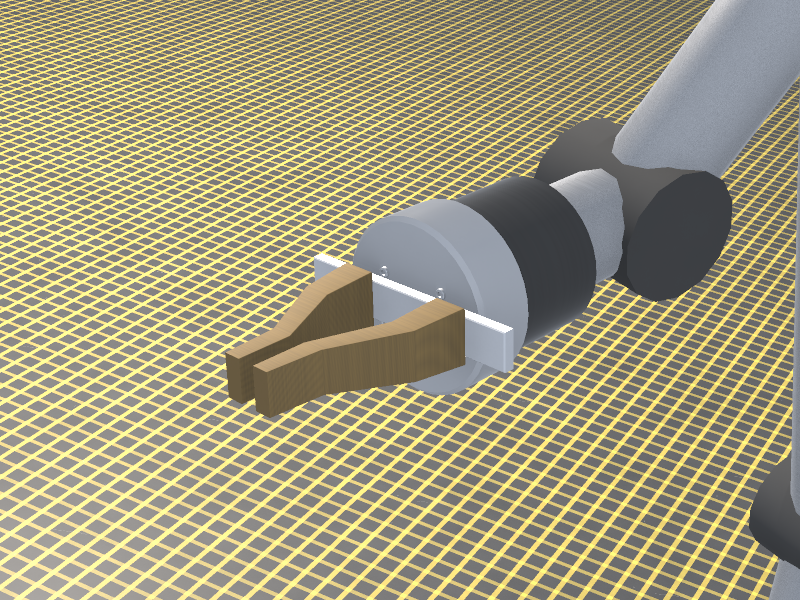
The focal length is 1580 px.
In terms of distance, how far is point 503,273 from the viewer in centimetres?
66.9

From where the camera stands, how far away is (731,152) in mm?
750

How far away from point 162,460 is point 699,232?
522mm

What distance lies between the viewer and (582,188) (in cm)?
74.3

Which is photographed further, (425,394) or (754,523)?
(425,394)

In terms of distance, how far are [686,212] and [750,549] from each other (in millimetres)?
456

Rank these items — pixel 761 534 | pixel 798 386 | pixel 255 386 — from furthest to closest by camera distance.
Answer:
pixel 761 534 → pixel 798 386 → pixel 255 386

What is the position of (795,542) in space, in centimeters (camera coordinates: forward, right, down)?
(91.8, 22.9, 14.1)

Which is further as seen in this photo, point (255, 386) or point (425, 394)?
point (425, 394)

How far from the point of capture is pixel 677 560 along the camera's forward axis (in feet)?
3.652

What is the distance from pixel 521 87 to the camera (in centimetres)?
202.2

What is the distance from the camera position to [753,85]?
727 millimetres

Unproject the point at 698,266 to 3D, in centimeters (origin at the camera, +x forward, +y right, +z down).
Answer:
(77.7, 14.6, -1.6)

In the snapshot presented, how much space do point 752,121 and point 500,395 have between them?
1.917 ft

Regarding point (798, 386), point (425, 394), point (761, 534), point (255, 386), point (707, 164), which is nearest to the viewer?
point (255, 386)

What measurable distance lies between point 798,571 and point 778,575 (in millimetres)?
23

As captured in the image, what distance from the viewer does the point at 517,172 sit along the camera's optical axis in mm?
1752

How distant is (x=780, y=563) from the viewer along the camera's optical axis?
0.951 m

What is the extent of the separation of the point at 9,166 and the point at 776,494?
37.32 inches

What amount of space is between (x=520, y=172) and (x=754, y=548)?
70.4cm

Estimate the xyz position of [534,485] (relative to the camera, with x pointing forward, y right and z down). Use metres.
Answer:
(1.180, 0.100, 0.138)

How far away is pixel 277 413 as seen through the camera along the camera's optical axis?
627 mm
